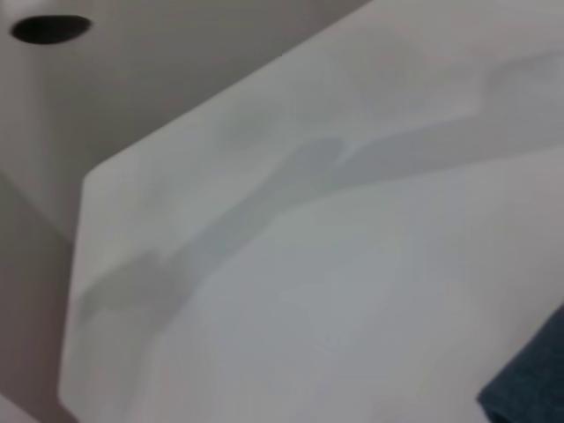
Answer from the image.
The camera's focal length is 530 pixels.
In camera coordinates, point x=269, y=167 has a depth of 18.7 inches.
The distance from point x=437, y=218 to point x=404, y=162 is 2.8 inches.
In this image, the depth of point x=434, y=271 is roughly 11.9 inches.
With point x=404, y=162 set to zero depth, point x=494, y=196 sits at -2.6 inches.
